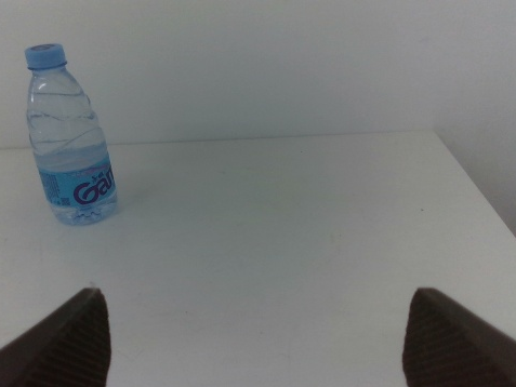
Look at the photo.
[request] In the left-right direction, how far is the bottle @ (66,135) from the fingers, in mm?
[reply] 156 to the left
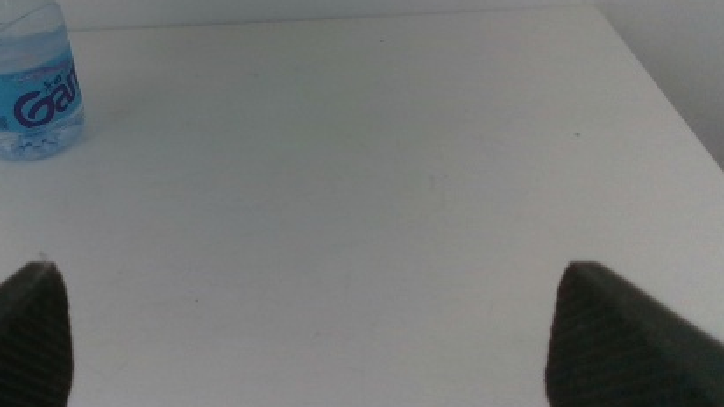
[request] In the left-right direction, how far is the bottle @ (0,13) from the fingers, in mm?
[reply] 156 to the left
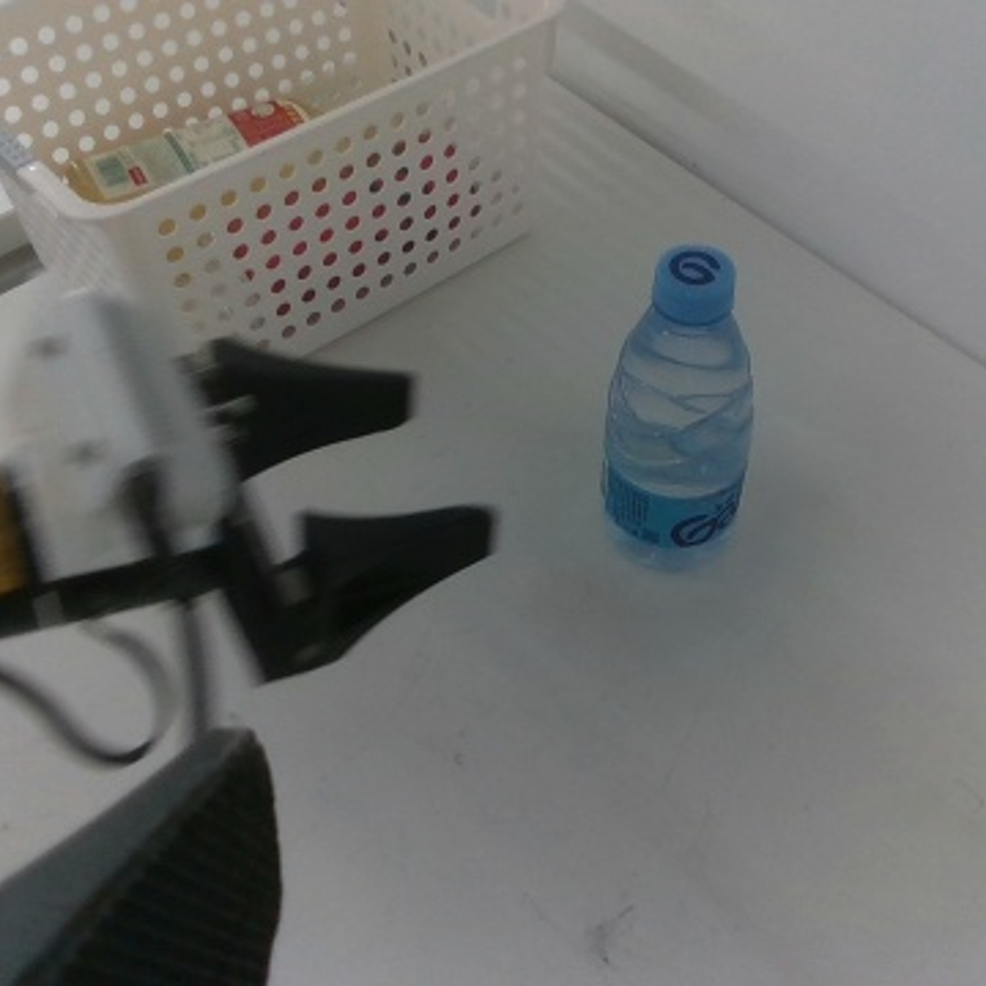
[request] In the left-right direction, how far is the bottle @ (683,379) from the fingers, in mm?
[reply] 29 to the right
